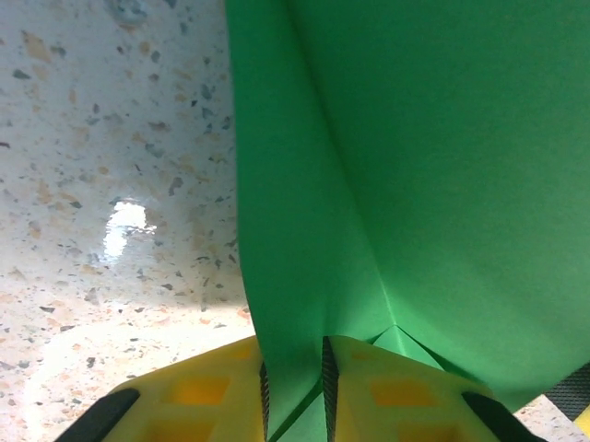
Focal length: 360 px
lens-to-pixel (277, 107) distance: 0.08 metres.
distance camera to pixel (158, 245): 0.09 metres.
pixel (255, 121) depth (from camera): 0.08 metres.
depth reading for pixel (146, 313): 0.10 metres.
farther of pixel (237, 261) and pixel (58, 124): Pixel (237, 261).
